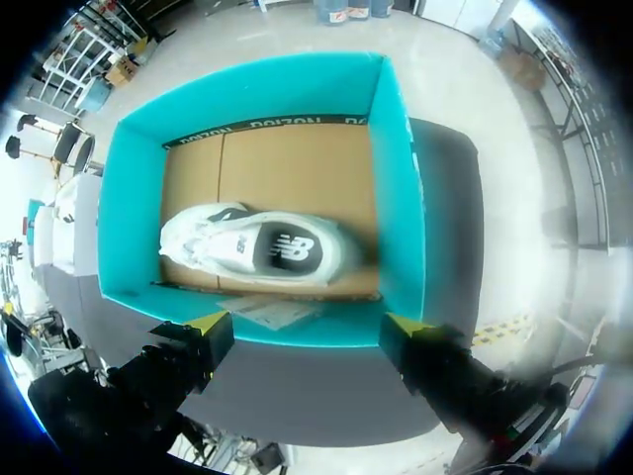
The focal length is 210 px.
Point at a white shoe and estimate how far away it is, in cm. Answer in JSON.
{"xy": [278, 247], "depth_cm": 25.9}
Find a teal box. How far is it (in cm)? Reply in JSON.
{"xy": [354, 84], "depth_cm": 20.1}
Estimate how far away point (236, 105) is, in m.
0.24
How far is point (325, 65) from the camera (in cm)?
17.1
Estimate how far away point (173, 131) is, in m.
0.28
